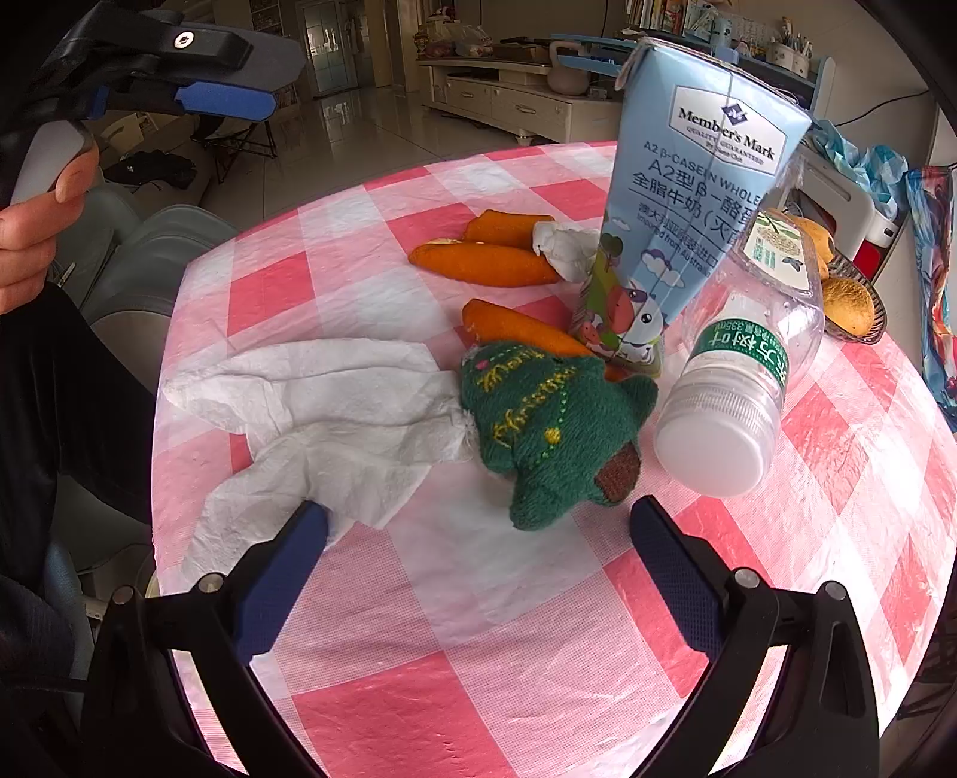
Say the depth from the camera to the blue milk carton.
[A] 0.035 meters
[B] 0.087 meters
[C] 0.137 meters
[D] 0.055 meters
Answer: D
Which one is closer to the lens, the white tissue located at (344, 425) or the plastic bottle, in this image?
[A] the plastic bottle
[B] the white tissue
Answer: A
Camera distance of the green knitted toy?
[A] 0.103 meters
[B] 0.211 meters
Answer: A
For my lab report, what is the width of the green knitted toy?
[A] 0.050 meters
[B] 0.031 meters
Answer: A
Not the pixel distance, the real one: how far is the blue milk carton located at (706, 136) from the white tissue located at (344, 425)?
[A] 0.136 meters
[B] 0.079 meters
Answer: A
